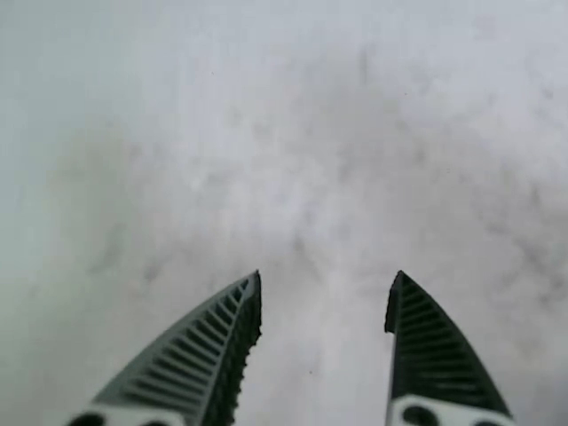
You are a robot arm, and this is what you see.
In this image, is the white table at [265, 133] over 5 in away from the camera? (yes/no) Yes.
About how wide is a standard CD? About 12 cm
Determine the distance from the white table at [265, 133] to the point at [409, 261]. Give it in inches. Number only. 3.0
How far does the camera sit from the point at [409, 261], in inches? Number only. 5.9
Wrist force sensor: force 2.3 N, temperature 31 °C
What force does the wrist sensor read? 2.3 N
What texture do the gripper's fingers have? They have a row of ridges running across them.
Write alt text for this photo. An open robot gripper in front of a bare, pale mottled surface.
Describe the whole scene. Two dark gripper fingers reach in from the bottom of the view, with a gap between them. Beyond them is a pale, blotchy surface that fills the rest of the picture. No separate objects stand out on it.
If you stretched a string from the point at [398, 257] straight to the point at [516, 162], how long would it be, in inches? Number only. 2.2
